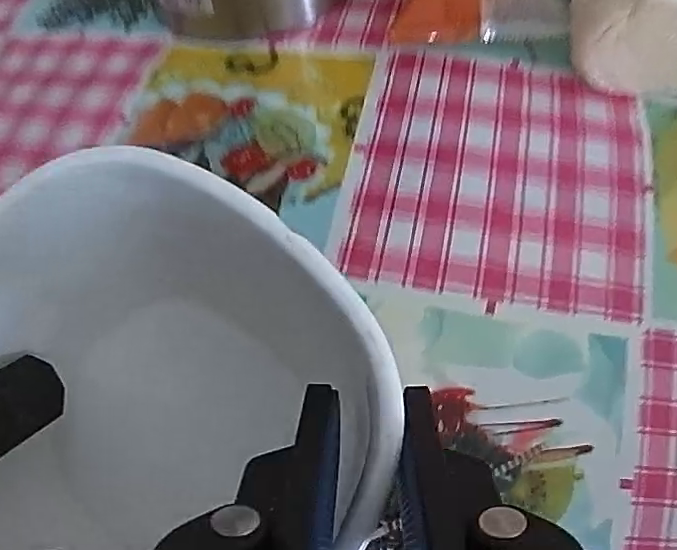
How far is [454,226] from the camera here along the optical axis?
0.794 ft

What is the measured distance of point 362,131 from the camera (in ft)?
0.88

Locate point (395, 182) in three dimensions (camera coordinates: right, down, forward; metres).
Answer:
(0.024, -0.038, 0.254)

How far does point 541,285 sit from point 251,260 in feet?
0.45

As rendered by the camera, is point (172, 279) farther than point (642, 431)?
No

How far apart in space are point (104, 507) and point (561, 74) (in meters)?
0.26

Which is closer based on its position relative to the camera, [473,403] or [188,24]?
[473,403]

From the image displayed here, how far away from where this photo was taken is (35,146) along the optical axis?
28.4 centimetres

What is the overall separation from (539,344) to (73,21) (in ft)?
1.03

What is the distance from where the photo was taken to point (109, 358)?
0.16m

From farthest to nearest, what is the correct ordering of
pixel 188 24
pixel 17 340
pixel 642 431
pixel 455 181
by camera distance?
1. pixel 188 24
2. pixel 455 181
3. pixel 642 431
4. pixel 17 340

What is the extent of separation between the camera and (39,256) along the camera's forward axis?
5.56 inches

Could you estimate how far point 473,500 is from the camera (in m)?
0.09

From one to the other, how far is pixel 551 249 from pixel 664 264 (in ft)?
0.16

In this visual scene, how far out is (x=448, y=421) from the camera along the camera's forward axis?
0.21 metres

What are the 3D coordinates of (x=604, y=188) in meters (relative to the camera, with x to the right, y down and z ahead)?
(0.112, -0.036, 0.241)

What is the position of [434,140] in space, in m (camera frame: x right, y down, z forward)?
(0.042, -0.058, 0.261)

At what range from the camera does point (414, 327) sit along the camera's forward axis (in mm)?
227

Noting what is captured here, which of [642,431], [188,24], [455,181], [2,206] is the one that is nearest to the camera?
[2,206]

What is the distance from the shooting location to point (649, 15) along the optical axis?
0.21 metres

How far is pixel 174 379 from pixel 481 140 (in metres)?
0.17

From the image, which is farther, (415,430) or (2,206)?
(2,206)

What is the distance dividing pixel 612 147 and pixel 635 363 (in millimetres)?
98
